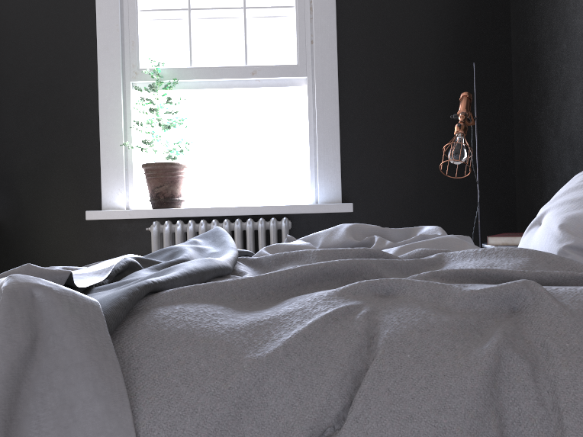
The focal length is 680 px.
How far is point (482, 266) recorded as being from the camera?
1.84 meters

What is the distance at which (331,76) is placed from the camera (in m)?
5.19

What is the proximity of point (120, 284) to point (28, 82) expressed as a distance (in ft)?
13.7

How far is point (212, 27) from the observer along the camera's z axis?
5255 millimetres

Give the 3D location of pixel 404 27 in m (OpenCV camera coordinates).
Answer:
(0.89, -1.51, 5.31)

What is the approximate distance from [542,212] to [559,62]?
2.12 meters

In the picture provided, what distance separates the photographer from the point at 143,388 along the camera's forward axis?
1.22 m

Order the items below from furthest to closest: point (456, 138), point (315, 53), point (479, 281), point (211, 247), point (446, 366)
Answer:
point (315, 53) → point (456, 138) → point (211, 247) → point (479, 281) → point (446, 366)

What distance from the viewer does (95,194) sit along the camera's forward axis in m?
5.38

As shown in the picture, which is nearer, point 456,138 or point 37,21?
point 456,138

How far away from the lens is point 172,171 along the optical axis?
5.05m

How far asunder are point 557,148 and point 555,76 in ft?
1.55

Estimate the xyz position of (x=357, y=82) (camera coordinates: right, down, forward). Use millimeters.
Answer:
(523, -1075, 5320)

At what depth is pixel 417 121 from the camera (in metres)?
5.32

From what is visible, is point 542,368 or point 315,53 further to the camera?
point 315,53

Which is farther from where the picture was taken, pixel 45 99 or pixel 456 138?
pixel 45 99

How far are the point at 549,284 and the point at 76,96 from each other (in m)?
4.54

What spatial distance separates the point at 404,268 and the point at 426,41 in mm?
3816

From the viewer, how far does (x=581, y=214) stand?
232 cm

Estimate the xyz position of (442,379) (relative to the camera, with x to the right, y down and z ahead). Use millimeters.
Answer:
(271, 290, 1214)

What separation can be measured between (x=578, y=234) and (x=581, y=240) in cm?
4

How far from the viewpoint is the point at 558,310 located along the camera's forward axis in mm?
1345

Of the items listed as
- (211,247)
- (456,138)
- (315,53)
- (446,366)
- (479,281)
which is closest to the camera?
(446,366)
